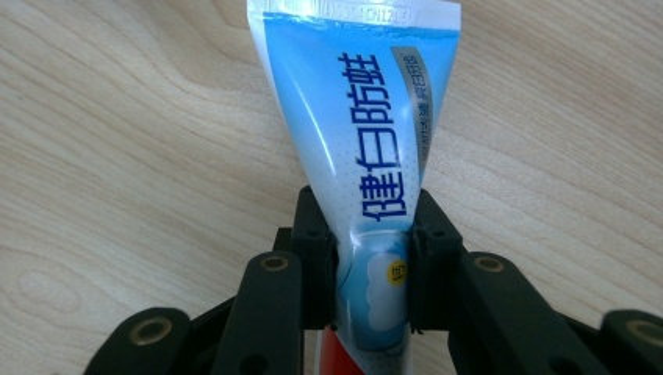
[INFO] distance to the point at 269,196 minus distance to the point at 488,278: 2.3 inches
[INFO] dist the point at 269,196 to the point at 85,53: 3.4 inches
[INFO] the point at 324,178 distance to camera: 3.0 inches
